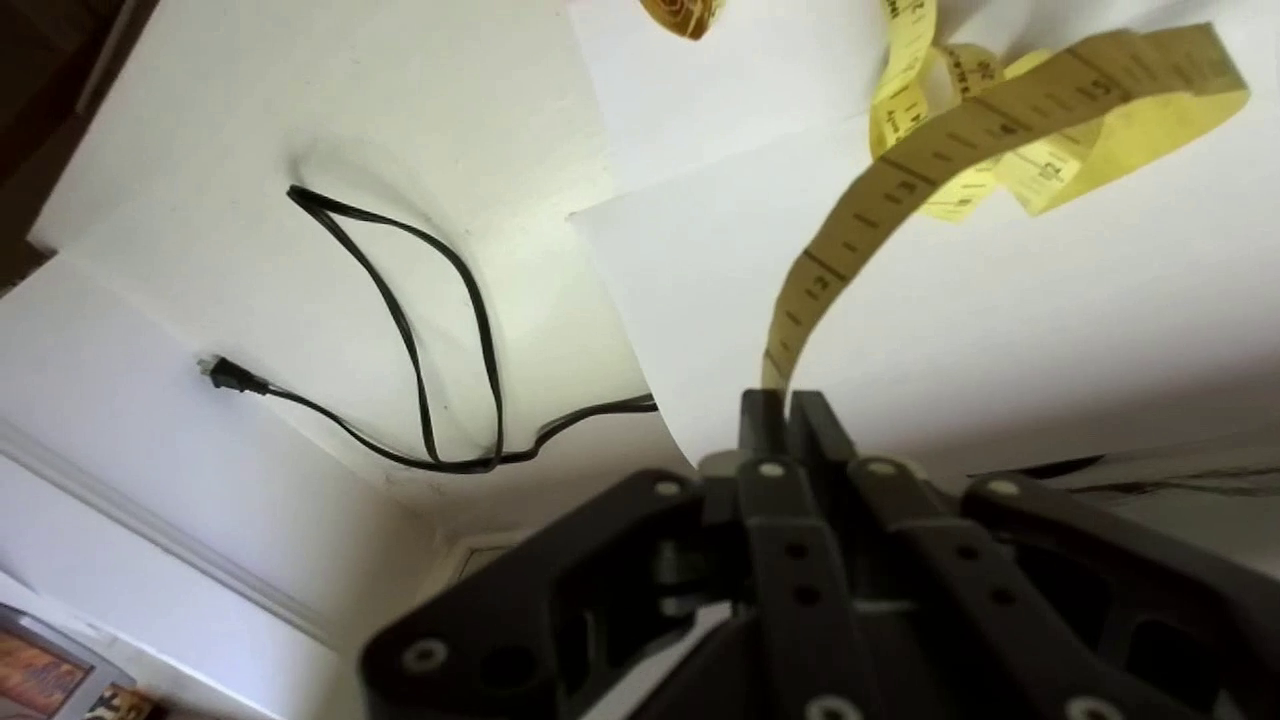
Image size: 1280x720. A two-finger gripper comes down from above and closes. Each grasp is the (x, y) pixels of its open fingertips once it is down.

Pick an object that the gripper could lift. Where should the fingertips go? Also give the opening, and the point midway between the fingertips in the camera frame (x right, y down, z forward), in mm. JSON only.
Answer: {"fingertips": [[359, 161], [359, 226]], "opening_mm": 49, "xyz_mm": [-158, -92, 406]}

